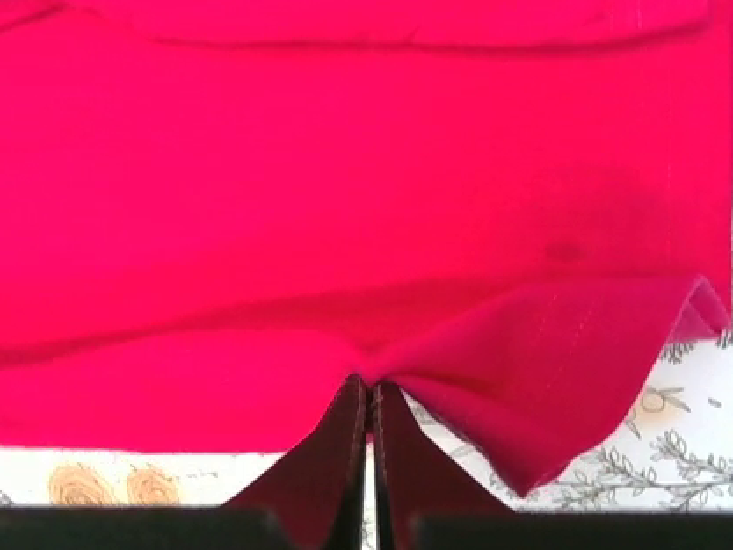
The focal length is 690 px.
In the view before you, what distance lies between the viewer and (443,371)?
0.162m

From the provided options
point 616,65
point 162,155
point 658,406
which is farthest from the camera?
point 162,155

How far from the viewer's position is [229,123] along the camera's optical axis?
0.220 m

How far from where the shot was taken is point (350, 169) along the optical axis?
211 millimetres

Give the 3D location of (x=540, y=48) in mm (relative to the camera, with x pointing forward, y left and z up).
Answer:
(181, -45, 59)

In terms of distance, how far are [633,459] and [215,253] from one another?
152 mm

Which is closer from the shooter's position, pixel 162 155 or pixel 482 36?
pixel 482 36

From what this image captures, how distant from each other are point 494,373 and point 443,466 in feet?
0.231

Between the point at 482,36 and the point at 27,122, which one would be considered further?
the point at 27,122

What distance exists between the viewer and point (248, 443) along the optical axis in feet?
0.791

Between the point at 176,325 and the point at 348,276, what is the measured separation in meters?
0.070

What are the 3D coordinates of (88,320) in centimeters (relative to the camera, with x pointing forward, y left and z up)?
(26.1, 10.5, -1.7)

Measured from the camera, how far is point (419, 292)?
0.707 feet

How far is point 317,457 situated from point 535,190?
0.404 ft

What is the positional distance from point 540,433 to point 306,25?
0.121m

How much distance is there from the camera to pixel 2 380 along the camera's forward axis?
0.272 metres

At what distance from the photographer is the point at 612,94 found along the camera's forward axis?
0.180 metres

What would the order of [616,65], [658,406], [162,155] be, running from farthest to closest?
[162,155] → [658,406] → [616,65]

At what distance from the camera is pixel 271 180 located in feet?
0.724

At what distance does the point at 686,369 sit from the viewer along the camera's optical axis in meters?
0.198

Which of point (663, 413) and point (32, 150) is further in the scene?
point (32, 150)

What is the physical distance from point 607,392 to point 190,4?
0.149 meters

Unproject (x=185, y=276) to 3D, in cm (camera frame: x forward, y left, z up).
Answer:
(24.2, 6.3, -0.1)
